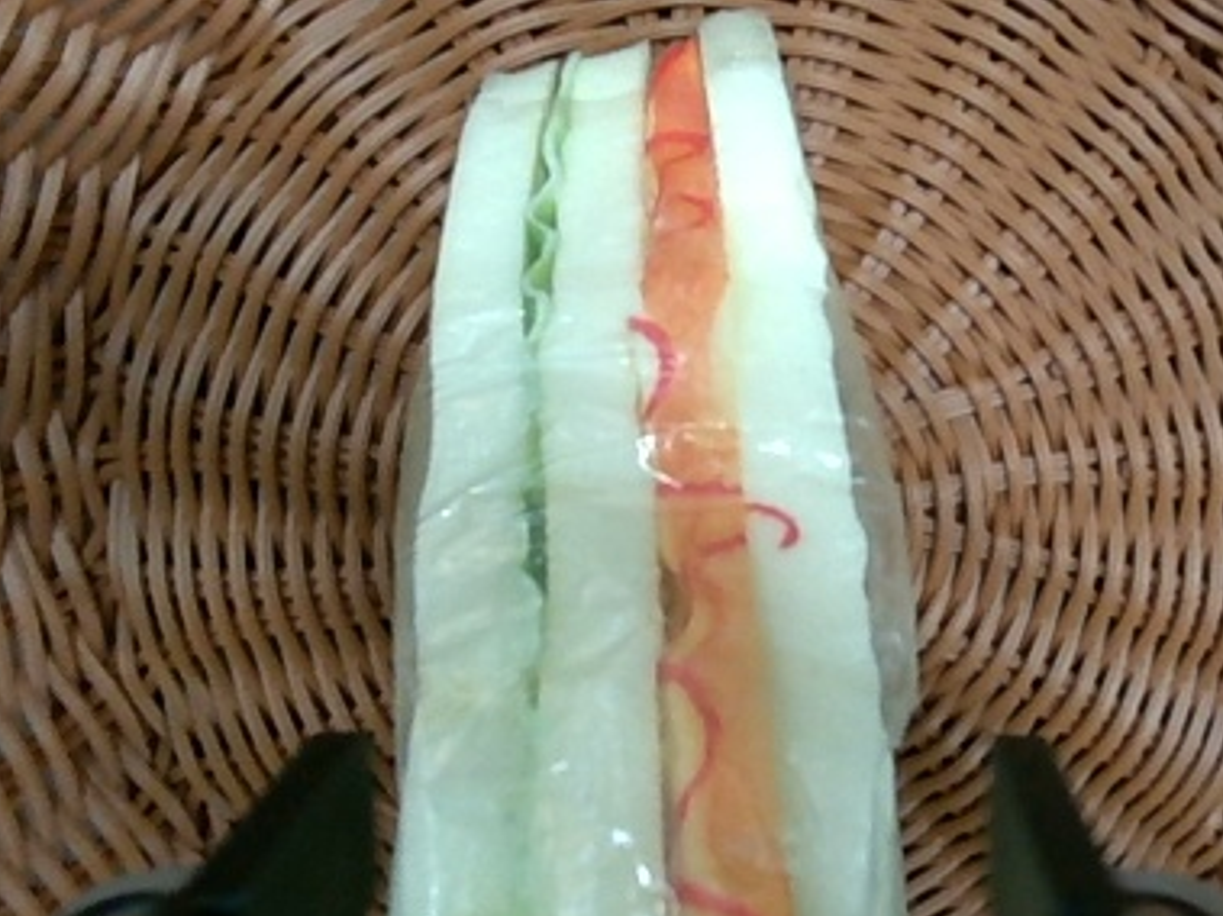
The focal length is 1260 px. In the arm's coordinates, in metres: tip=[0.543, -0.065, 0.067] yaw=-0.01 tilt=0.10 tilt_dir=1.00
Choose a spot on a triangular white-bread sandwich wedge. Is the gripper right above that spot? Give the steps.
Triangular white-bread sandwich wedge: at (659, 588)
Spot straight below the gripper: (690, 775)
Offset right in the picture ≈ -0.001 m
Offset up in the picture ≈ 0.033 m
Picture right, in the arm's axes = (cos(yaw), sin(yaw)) = (cos(-0.01), sin(-0.01)) = (1.000, -0.010)
Picture up, in the arm's axes = (-sin(yaw), cos(yaw)) = (0.010, 1.000)
Move = offset right · picture right + offset up · picture up = -0.001 · (1.000, -0.010) + 0.033 · (0.010, 1.000) = (-0.001, 0.033) m
Target = tip + move = (0.543, -0.065) + (-0.001, 0.033) = (0.542, -0.032) m
Length of the move = √((-0.001)² + 0.033²) = 0.033 m
Lined up (within 0.02 m)? 0.033 ≥ 0.02, so no
